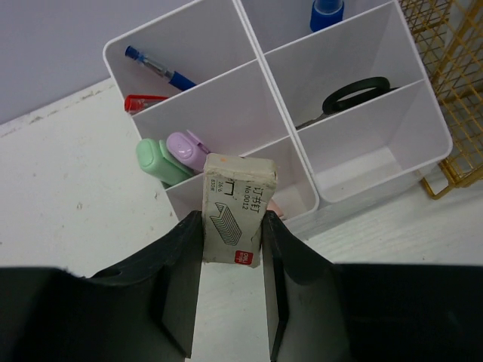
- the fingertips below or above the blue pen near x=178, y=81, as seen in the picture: Below.
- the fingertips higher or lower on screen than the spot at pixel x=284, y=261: Higher.
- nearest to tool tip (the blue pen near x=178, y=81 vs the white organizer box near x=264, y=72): The white organizer box.
